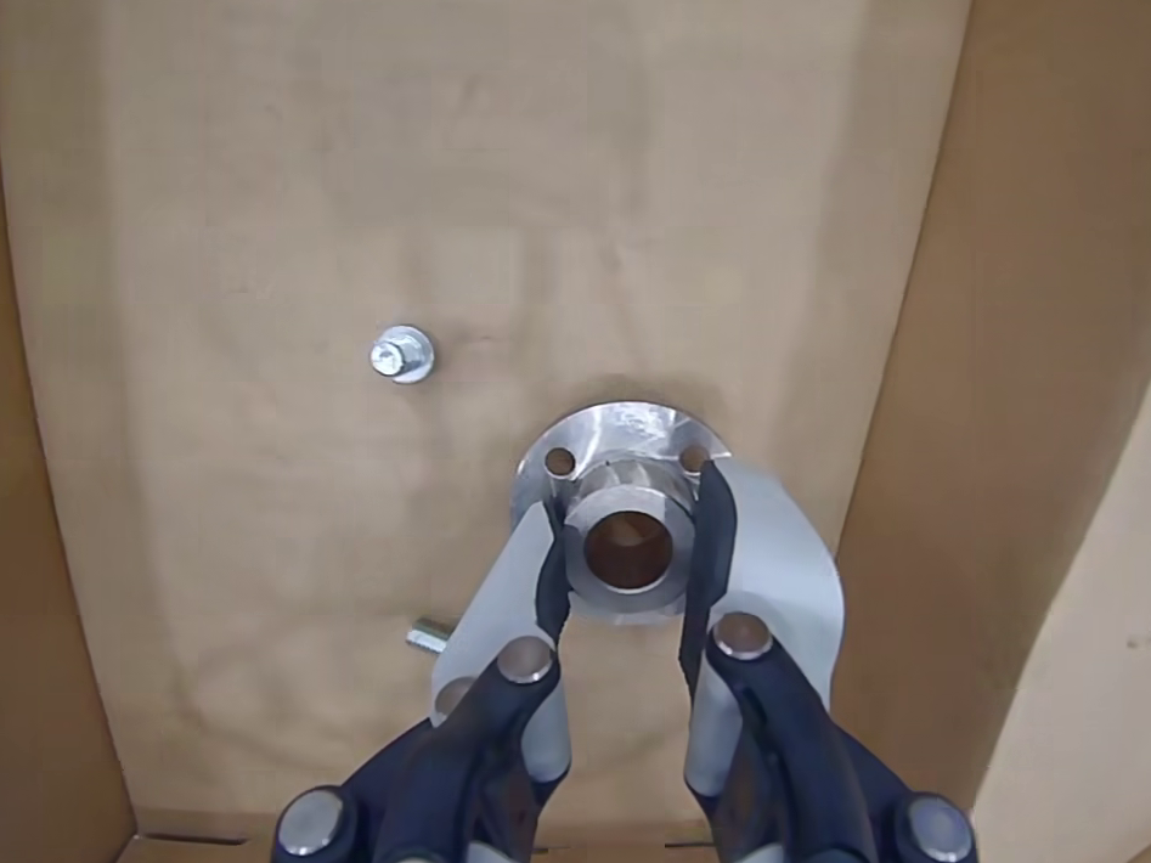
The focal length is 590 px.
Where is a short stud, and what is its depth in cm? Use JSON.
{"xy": [426, 636], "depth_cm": 15.5}
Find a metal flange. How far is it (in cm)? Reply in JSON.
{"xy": [618, 433], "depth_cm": 13.8}
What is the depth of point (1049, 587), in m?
0.106
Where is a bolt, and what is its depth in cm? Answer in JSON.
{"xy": [401, 355], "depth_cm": 12.9}
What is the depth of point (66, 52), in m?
0.105
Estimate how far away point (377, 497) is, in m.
0.145
